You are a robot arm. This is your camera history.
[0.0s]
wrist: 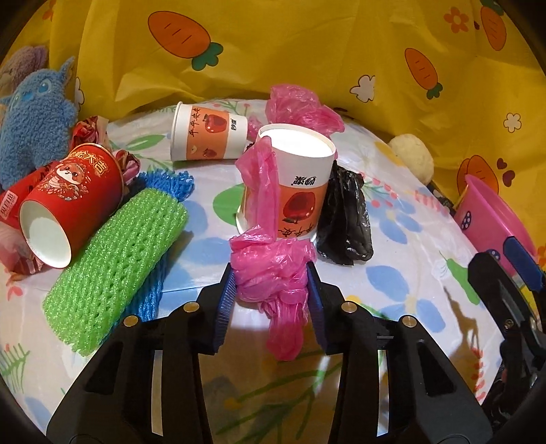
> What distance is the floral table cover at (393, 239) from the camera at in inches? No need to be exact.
8
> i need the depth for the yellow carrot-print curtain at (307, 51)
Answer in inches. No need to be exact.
10
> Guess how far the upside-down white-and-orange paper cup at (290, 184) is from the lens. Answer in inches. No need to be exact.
5
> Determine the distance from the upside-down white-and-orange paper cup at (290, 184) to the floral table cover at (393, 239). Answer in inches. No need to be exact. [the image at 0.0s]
6
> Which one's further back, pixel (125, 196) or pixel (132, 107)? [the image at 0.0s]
pixel (132, 107)
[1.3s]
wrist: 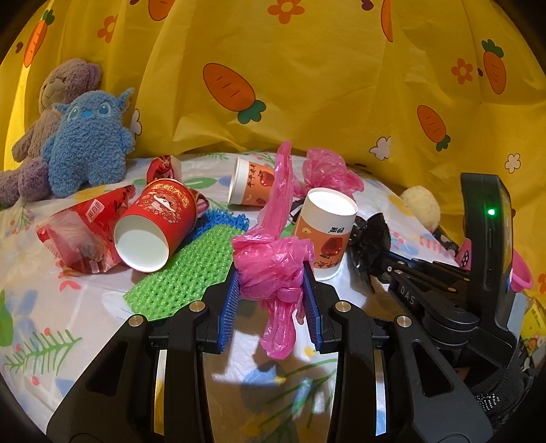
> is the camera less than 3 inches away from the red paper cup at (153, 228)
No
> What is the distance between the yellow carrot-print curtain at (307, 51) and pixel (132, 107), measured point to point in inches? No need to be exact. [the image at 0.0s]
12
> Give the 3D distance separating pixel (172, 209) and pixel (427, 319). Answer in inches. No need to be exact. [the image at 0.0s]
9
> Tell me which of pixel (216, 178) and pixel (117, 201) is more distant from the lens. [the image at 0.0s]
pixel (216, 178)
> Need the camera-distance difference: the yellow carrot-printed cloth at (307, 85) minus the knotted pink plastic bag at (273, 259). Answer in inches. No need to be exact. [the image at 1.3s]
9
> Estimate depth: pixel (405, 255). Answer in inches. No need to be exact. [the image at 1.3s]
11
